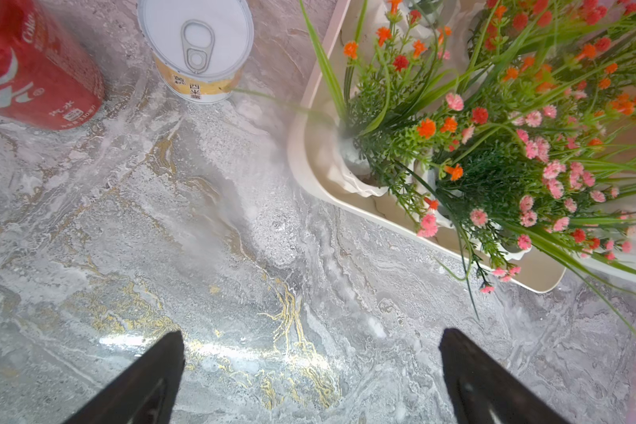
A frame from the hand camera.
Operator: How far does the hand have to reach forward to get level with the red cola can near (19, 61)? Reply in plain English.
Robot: The remaining forward travel before the fingers are even with the red cola can near (19, 61) is 7.2 centimetres.
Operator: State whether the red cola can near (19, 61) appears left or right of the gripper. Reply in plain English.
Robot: To grasp the red cola can near (19, 61), the jaws have to slide left.
